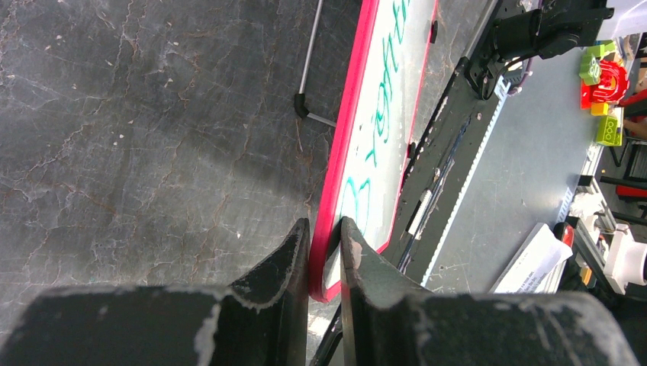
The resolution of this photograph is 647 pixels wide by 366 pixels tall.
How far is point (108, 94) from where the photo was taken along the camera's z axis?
0.836 ft

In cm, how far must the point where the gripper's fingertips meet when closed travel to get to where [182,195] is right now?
19.1

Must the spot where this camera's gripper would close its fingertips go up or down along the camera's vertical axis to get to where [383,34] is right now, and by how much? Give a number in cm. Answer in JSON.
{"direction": "up", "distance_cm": 8.7}

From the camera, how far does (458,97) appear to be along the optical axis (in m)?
0.499

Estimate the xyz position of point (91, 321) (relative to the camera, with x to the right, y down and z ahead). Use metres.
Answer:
(-0.024, 0.014, 0.033)

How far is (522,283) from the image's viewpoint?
0.613 meters

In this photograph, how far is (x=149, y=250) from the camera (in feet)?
0.918

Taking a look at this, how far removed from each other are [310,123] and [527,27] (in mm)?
370

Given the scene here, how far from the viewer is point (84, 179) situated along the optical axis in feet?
0.822

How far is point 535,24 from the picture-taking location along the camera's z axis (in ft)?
1.528

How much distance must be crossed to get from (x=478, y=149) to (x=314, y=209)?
32.1 cm

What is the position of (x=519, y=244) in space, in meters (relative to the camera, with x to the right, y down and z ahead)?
(0.375, 0.119, 0.642)

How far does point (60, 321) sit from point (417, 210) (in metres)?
0.464

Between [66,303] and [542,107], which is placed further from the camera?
[542,107]

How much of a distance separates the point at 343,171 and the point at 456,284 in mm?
479

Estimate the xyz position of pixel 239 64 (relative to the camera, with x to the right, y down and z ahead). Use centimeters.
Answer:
(-8.4, -11.3, 31.0)

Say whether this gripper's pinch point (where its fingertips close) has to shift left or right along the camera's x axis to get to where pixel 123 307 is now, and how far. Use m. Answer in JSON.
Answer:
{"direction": "left", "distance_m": 0.019}

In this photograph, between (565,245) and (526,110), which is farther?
(565,245)

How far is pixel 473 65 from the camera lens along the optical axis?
0.503m

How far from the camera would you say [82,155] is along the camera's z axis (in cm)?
24.8

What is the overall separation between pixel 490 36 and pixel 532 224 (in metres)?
0.385

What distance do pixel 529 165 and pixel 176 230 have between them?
640 mm

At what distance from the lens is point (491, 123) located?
1.811 ft

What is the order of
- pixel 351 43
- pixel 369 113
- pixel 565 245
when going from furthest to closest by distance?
pixel 565 245 > pixel 351 43 > pixel 369 113

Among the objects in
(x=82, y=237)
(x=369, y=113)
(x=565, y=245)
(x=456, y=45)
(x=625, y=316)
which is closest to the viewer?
(x=369, y=113)

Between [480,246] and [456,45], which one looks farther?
[480,246]

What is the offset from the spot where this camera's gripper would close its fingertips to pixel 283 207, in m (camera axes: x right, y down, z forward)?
(-0.046, 0.006, 0.199)
